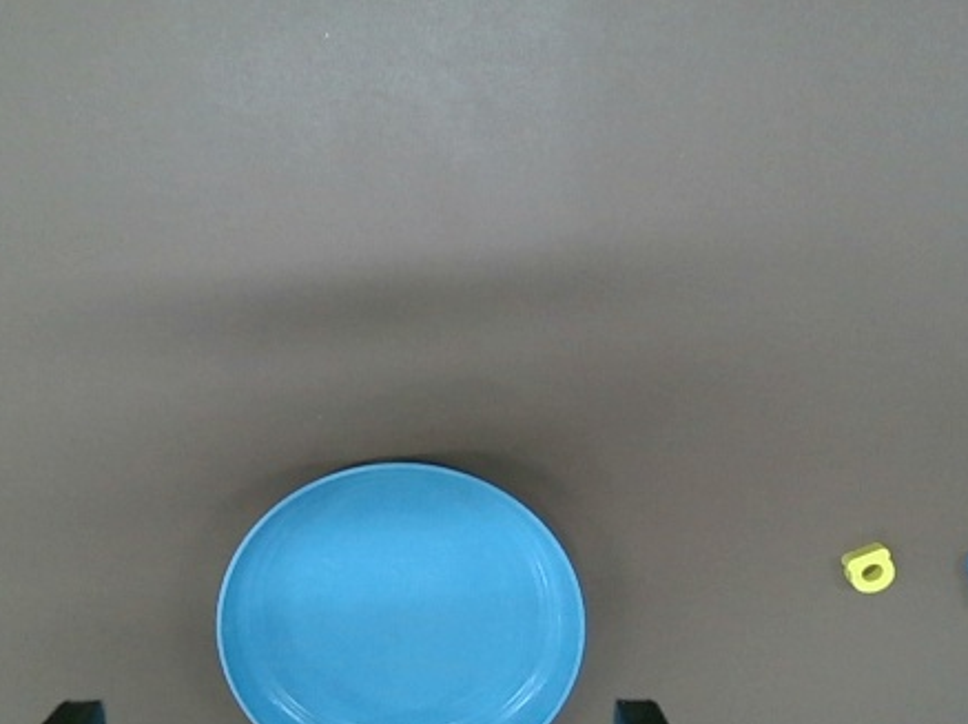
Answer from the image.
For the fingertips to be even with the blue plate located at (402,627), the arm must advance 30.9 cm.
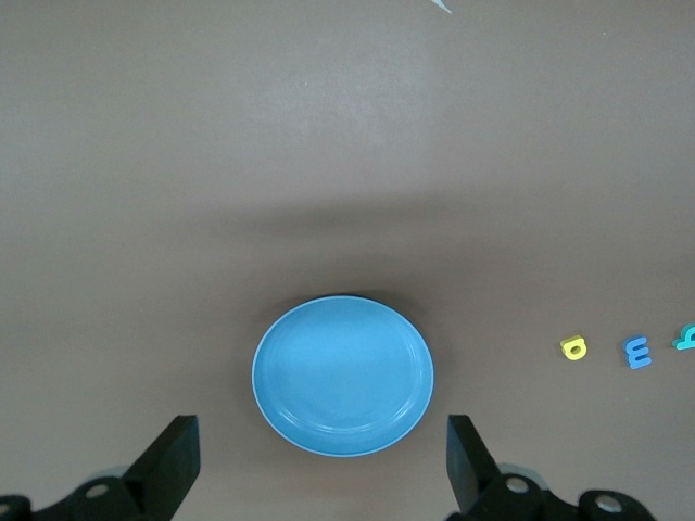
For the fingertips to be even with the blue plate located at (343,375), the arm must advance 30.5 cm.
